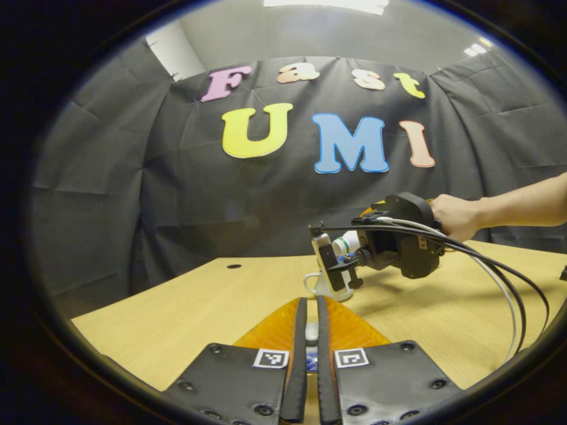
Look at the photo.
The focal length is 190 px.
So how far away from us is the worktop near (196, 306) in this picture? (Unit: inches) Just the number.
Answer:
13.2
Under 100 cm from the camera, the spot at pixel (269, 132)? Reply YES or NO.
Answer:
YES
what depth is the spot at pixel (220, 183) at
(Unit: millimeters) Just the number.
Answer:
779
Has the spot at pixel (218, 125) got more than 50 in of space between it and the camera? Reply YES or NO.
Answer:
NO
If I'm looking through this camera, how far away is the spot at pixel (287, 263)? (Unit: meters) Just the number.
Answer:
0.688
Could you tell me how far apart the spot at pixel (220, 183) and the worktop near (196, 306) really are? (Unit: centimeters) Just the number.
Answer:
57.9
